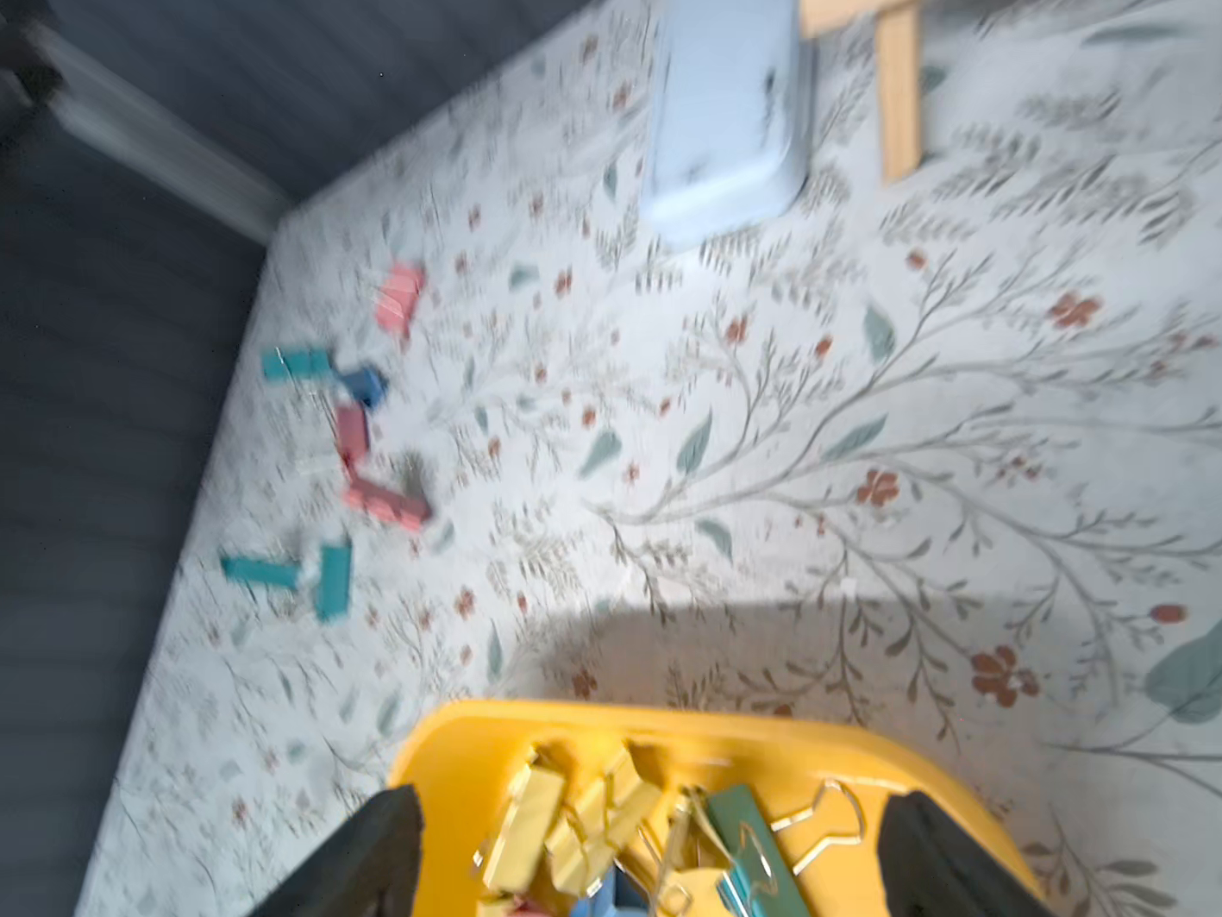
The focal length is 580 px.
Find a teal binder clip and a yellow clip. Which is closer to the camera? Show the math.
Teal binder clip: at (333, 555), depth ≈ 42.9 cm
Yellow clip: at (592, 832), depth ≈ 23.8 cm
Depths: 23.8 < 42.9
Answer: yellow clip
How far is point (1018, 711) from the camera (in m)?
0.192
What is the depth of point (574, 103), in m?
0.435
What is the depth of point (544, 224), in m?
0.415
